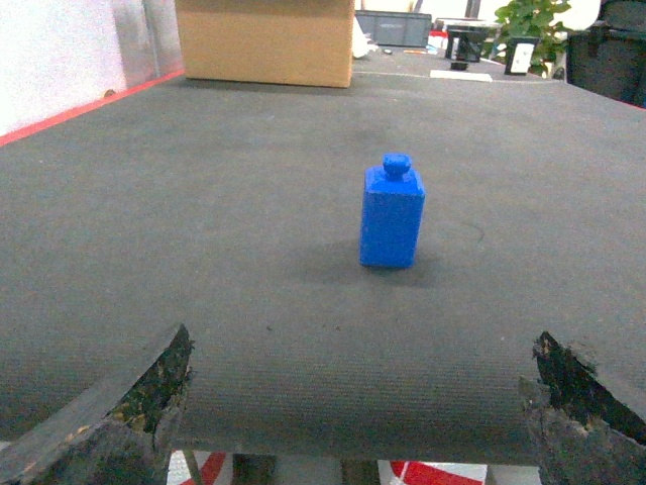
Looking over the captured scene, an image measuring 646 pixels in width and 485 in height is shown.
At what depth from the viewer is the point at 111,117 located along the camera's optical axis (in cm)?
74.5

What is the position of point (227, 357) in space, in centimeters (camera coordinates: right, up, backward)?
(-6.7, -6.7, -26.3)

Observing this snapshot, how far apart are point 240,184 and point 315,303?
0.244 m

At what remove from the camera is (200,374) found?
252 mm

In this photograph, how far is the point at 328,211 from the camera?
0.439 metres

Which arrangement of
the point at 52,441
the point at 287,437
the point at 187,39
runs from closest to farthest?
the point at 52,441 → the point at 287,437 → the point at 187,39

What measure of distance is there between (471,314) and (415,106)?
0.757 meters

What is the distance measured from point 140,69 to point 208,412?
1069 mm

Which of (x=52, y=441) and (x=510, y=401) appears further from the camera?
(x=510, y=401)

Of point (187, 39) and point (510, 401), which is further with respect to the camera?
point (187, 39)

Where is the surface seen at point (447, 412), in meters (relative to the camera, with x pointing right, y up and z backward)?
(0.072, -0.099, -0.254)

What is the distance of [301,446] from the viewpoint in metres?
0.257

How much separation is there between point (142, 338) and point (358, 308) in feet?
0.493

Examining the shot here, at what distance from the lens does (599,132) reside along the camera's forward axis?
2.683 feet

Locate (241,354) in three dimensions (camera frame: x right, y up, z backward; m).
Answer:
(-0.059, -0.066, -0.265)

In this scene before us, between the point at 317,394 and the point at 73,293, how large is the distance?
20.1 cm

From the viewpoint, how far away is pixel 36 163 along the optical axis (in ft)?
1.744

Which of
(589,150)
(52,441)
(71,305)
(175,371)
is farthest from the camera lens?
(589,150)

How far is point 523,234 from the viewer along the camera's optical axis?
0.413 meters

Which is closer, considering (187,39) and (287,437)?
(287,437)

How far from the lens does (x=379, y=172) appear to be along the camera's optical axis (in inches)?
13.17

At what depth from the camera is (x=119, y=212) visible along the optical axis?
16.55 inches

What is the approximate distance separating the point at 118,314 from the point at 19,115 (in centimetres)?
60.0
